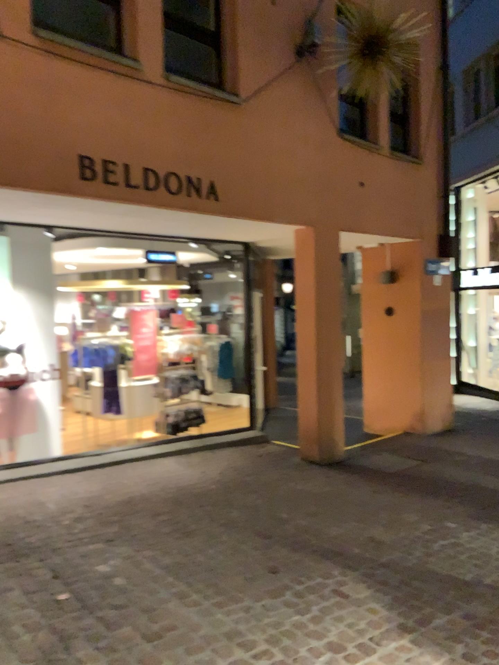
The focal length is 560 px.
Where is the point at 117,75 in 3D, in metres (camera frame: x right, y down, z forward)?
(-0.99, -1.88, 4.19)

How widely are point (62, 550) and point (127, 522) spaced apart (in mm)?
608

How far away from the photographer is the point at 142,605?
2.87 m

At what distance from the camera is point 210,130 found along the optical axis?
192 inches

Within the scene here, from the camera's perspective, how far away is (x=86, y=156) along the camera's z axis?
157 inches

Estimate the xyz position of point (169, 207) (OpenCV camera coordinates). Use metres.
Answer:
(-0.65, -0.96, 4.54)

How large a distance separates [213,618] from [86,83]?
11.7 feet

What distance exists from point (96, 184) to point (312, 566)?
9.85ft

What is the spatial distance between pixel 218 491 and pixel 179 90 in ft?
11.2

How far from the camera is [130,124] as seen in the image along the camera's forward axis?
4.27m

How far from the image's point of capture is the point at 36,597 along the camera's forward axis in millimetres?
2902

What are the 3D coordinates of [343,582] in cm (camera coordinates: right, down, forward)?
(55, 150, 326)

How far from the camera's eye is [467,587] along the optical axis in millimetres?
3289

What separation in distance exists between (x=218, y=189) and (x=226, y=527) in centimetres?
278

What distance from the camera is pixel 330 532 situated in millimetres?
4047

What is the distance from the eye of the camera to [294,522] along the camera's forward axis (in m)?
4.21

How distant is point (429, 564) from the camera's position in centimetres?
359
